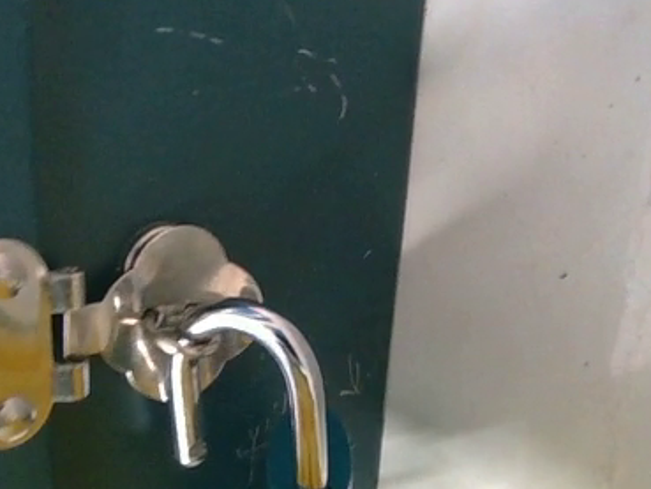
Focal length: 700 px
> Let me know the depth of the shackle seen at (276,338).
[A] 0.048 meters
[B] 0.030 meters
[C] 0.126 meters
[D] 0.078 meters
[D]
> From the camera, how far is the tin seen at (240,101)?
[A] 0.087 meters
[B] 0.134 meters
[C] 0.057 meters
[A]
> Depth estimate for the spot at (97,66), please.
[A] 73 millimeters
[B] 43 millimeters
[A]
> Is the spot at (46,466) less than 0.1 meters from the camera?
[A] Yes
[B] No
[A]
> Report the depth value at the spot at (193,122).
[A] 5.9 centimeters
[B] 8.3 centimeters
[B]
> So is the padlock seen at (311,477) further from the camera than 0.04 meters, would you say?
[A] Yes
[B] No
[A]
